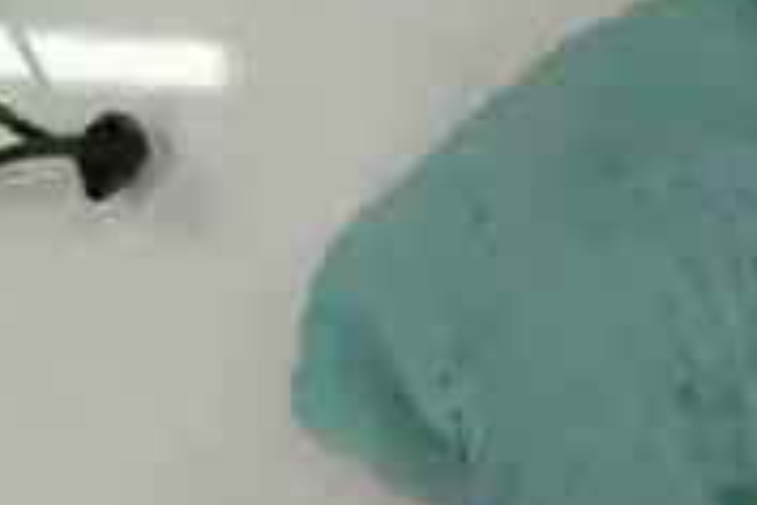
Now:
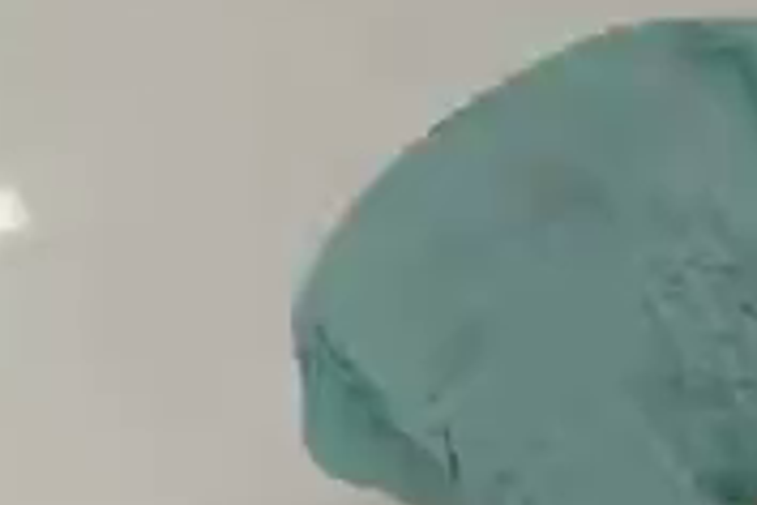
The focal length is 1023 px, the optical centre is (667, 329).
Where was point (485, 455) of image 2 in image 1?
moved
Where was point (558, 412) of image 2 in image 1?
moved
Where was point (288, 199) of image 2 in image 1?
out of view
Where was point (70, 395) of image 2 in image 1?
out of view
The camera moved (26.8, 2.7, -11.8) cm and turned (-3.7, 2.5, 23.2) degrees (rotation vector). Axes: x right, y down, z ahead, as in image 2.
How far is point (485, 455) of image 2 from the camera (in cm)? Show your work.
In image 1: it moved, so can't triangulate
Depth by eye: about 11.3 cm
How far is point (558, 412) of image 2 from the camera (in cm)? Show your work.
In image 1: it moved, so can't triangulate
Depth by eye: about 11.5 cm
